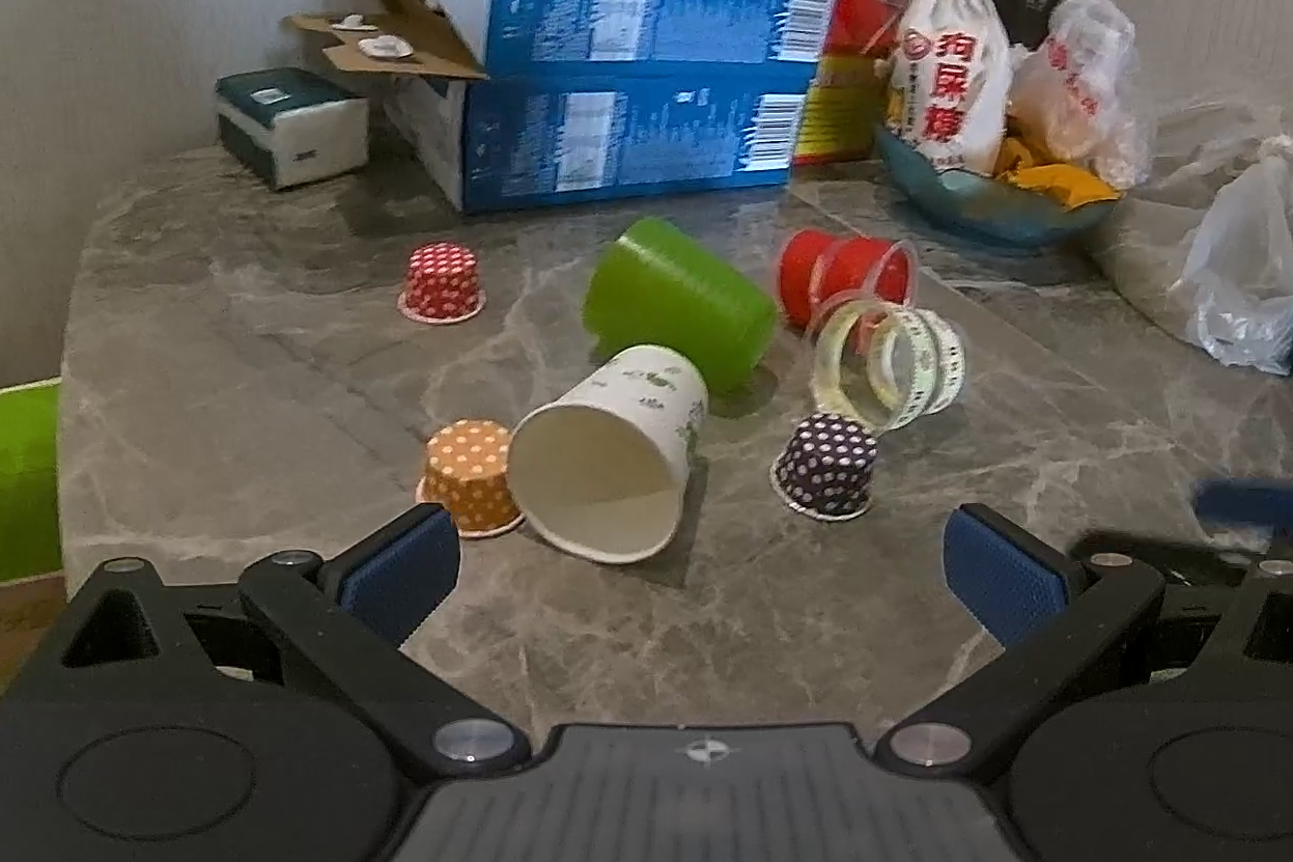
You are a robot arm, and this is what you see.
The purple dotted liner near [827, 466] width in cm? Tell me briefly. Close to 4.5 cm.
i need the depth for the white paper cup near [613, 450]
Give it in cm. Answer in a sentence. The white paper cup near [613, 450] sits about 28.2 cm away.
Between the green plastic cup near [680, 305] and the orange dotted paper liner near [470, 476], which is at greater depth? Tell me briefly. The green plastic cup, by depth.
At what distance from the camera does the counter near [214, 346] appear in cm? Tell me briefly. 36.9 cm.
